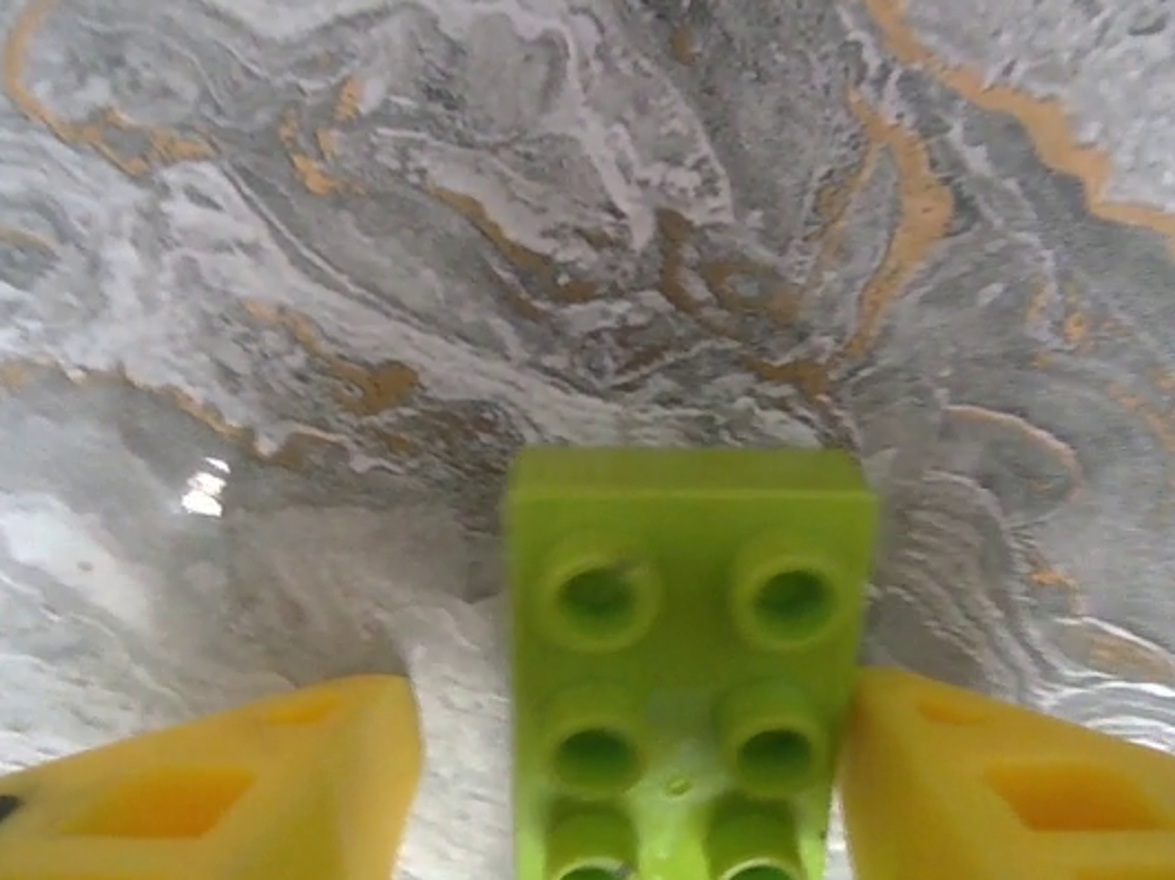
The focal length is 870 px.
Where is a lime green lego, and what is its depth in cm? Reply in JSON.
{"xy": [687, 582], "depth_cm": 7.4}
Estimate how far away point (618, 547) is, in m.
0.073
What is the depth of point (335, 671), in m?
0.090
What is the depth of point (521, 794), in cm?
8.3
